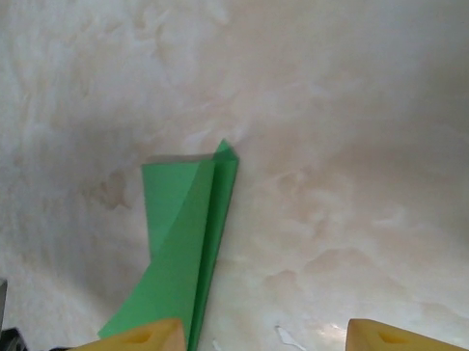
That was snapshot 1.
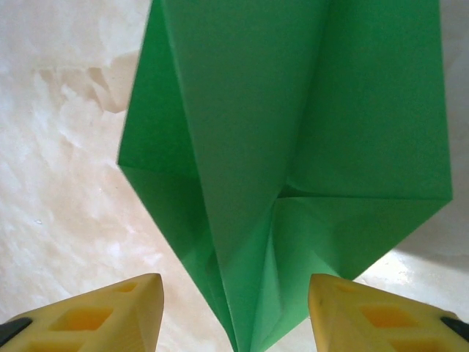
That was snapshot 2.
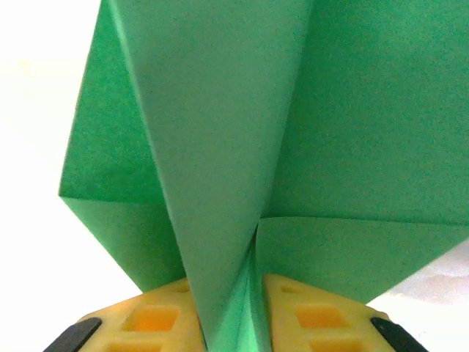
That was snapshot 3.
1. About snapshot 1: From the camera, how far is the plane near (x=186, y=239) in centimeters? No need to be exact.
roughly 18 cm
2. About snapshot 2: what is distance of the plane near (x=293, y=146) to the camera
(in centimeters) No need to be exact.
roughly 9 cm
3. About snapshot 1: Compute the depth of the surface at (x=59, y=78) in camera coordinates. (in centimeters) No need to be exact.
roughly 32 cm
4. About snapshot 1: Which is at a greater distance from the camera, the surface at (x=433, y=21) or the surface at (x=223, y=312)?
the surface at (x=223, y=312)
